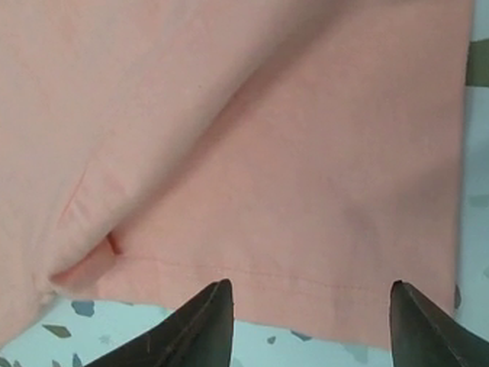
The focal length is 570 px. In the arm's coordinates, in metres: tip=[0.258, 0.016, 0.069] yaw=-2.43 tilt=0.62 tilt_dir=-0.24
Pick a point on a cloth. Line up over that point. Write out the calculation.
Cloth: pixel (131, 83)
Spot straight below the gripper: (377, 214)
Error right in the image ≈ -0.097 m
Error up in the image ≈ 0.040 m
Image right, in the arm's axes = (cos(yaw), sin(yaw)) = (cos(-2.43), sin(-2.43)) = (-0.757, -0.653)
Image up, in the arm's axes = (-sin(yaw), cos(yaw)) = (0.653, -0.757)
Move = error right × image right + error up × image up = -0.097 × (-0.757, -0.653) + 0.040 × (0.653, -0.757) = (0.100, 0.033) m
Target = tip + move = (0.258, 0.016) + (0.100, 0.033) = (0.358, 0.049) m
Length of the move = √(0.100² + 0.033²) = 0.105 m
Lined up already (within 0.02 m)? 0.105 ≥ 0.02, so no
